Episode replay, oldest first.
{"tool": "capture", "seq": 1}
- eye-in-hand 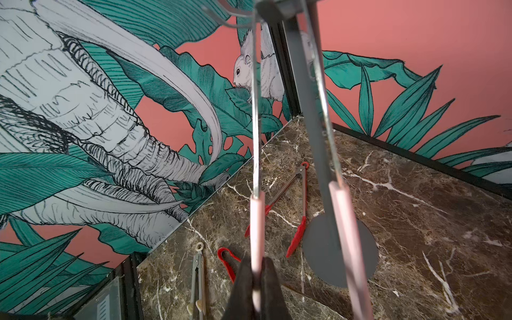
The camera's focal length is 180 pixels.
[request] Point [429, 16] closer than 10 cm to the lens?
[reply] nope
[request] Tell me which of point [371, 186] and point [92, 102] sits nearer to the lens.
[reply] point [92, 102]
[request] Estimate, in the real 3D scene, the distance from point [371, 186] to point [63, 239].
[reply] about 75.3 cm
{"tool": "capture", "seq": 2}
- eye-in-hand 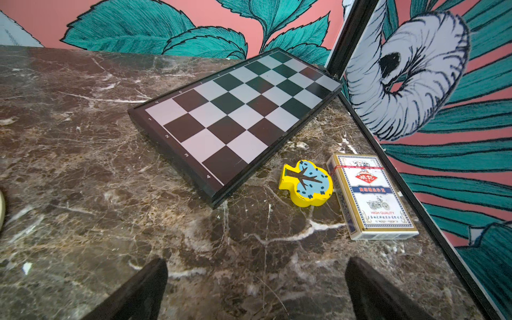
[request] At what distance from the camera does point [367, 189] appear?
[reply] about 19.3 cm
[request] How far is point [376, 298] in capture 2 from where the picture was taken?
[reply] about 7.0 cm
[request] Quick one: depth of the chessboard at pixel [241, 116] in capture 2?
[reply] about 21.6 cm
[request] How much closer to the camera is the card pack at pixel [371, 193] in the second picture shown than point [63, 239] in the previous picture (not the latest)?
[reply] 24.8 cm
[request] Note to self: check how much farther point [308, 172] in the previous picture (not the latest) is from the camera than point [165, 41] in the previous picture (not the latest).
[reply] about 12.1 cm
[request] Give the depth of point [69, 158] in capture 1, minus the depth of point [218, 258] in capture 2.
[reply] 22.2 cm
